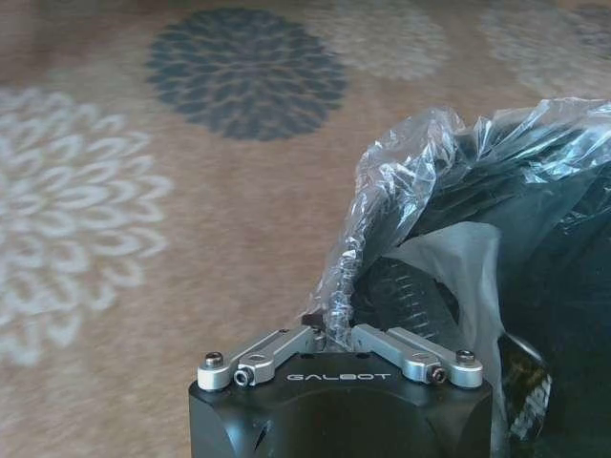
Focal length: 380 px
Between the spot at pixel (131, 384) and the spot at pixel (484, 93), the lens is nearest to the spot at pixel (131, 384).
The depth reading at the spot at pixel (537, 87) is 85.8 centimetres.
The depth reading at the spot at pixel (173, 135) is 60.5 centimetres.
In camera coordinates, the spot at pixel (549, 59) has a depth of 92.3 centimetres.
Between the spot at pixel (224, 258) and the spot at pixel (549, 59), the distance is 94.1 centimetres.
